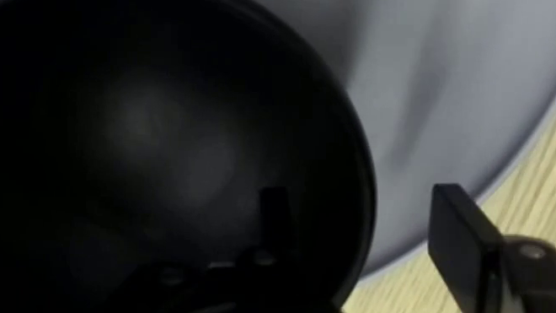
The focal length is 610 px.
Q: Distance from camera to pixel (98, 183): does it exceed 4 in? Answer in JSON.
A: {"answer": true}
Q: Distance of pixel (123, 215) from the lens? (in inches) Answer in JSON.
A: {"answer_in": 7.8}
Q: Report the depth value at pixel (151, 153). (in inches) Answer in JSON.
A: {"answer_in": 7.7}
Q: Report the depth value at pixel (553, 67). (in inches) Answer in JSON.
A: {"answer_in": 7.4}
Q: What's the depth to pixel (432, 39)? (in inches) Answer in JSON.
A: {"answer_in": 7.7}
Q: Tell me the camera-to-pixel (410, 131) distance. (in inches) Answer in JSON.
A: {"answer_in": 8.1}
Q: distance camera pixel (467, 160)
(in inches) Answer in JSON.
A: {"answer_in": 8.1}
